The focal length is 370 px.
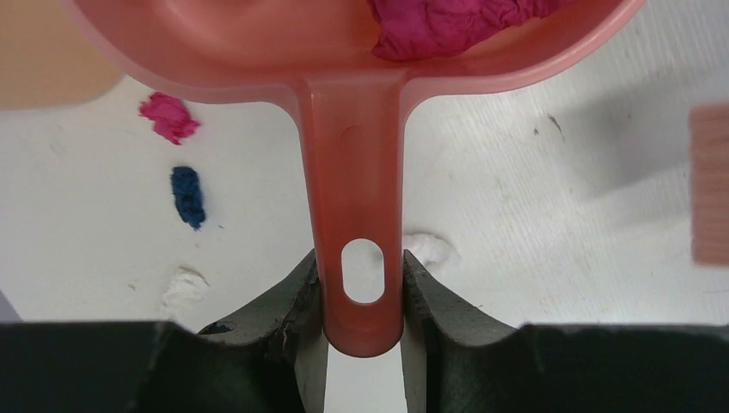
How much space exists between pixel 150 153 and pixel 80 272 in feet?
0.569

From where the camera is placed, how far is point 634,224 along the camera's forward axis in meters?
0.321

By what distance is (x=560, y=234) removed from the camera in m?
0.332

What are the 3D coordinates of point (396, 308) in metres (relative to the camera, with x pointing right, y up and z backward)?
(0.008, -0.030, -0.113)

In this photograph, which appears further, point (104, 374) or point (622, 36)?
point (622, 36)

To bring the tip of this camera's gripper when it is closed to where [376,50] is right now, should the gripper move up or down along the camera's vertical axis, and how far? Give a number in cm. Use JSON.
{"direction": "up", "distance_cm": 6.2}

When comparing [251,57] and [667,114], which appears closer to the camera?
[251,57]

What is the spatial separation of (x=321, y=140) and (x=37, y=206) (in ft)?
1.521

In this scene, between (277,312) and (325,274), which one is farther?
(325,274)

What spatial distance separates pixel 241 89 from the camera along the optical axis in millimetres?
90

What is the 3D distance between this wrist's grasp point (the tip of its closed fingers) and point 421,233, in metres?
0.204

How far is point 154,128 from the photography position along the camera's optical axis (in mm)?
340

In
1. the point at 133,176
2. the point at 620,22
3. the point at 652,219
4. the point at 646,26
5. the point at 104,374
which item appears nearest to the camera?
the point at 104,374

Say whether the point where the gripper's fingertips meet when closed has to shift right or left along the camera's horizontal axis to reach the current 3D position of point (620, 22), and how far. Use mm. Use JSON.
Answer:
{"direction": "right", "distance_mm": 56}

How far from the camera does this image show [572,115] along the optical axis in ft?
1.005

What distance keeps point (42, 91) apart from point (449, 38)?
43.6cm

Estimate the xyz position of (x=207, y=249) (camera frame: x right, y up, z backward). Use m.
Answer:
(-0.168, -0.040, -0.384)

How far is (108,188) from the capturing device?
381 mm

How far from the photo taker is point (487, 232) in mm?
341

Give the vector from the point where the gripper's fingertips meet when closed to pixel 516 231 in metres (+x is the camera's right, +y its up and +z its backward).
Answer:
(0.134, 0.000, -0.188)

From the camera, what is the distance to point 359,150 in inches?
3.77

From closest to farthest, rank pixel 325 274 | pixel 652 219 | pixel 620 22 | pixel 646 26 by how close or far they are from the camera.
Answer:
pixel 620 22, pixel 325 274, pixel 646 26, pixel 652 219

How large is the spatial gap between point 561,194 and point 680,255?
0.386 feet

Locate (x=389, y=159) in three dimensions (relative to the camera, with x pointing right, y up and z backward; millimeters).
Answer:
(5, 13, -97)

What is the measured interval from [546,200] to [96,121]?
1.420 ft

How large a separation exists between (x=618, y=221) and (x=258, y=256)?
0.337 m

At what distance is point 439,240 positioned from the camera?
34.8 centimetres
